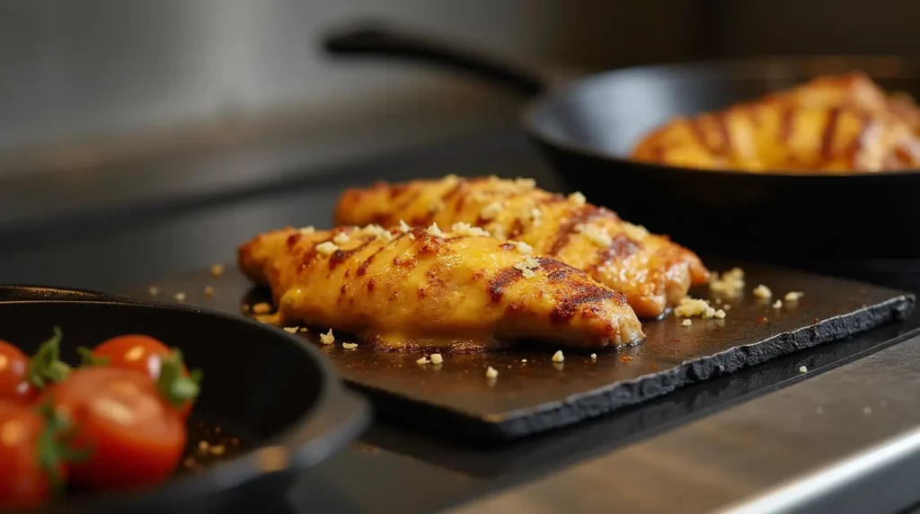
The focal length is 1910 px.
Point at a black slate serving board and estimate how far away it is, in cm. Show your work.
Pixel: (579, 372)
Edge pixels: (137, 295), (910, 312)
Size in the image = sqrt((910 - 137)^2 + (312 - 295)^2) = 773 px
Real size ≈ 29.1 cm
Depth = focal length * real size / size in the image = 1910 * 29.1 / 773 = 71.9 cm
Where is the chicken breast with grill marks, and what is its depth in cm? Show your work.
Pixel: (434, 288)
Edge pixels: (241, 263), (639, 321)
Size in the image = sqrt((639 - 241)^2 + (321 - 263)^2) = 402 px
Real size ≈ 15.6 cm
Depth = focal length * real size / size in the image = 1910 * 15.6 / 402 = 74.1 cm
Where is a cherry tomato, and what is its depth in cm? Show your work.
Pixel: (119, 427)
Edge pixels: (69, 376), (164, 478)
Size in the image = sqrt((164 - 69)^2 + (478 - 376)^2) = 139 px
Real size ≈ 4.2 cm
Depth = focal length * real size / size in the image = 1910 * 4.2 / 139 = 57.7 cm
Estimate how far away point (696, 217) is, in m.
0.916
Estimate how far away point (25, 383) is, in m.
0.610
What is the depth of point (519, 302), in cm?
72.7
